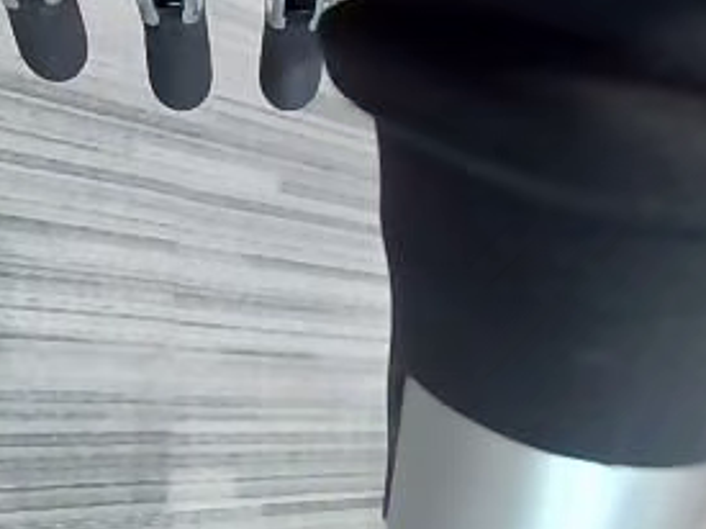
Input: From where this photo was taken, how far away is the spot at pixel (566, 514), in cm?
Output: Approx. 7.9 centimetres
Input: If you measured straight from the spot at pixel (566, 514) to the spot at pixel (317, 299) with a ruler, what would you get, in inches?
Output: Approx. 27.9 inches
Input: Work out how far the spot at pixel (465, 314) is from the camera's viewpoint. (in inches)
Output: Approx. 2.9 inches
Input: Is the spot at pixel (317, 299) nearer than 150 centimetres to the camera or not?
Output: Yes
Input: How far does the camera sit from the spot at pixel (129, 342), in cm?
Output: Approx. 65.2 centimetres
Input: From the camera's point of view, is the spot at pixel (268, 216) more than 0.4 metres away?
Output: Yes
